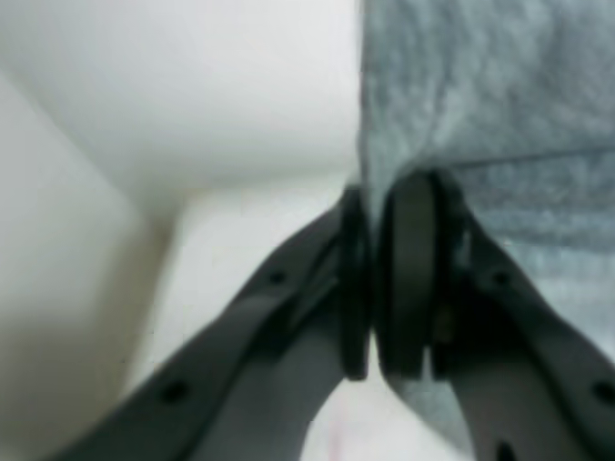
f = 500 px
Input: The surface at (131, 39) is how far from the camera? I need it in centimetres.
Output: About 54.3cm from the camera.
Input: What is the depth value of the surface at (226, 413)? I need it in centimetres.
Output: Roughly 6.4cm.
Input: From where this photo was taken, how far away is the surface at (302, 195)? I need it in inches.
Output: 25.6in from the camera.
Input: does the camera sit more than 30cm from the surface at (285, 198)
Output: yes
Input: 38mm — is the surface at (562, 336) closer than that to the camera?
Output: no
